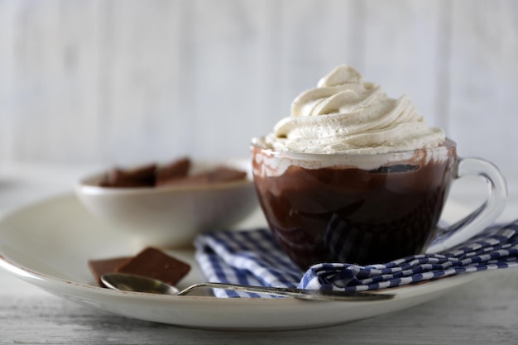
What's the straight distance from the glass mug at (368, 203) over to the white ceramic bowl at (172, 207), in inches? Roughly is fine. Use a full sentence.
The glass mug at (368, 203) and the white ceramic bowl at (172, 207) sit about 6 in from each other.

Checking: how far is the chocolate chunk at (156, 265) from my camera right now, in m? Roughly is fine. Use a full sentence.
The chocolate chunk at (156, 265) is at a depth of 0.45 m.

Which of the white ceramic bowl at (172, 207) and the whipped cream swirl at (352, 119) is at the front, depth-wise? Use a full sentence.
Measured from the camera, the closer of the white ceramic bowl at (172, 207) and the whipped cream swirl at (352, 119) is the whipped cream swirl.

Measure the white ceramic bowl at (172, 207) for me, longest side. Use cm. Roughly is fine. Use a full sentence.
Along its longest axis, the white ceramic bowl at (172, 207) measures 10 cm.

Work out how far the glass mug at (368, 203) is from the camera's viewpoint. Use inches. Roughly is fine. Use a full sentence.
The z-distance from the camera to the glass mug at (368, 203) is 16 in.

